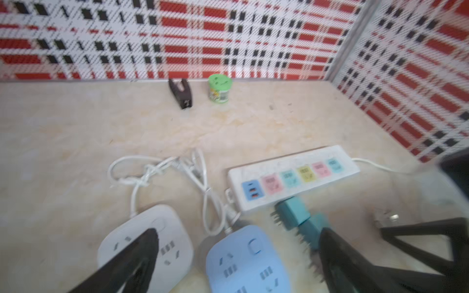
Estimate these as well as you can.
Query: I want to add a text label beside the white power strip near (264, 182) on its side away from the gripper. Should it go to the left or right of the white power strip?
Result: right
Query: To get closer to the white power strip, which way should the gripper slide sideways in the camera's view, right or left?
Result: right
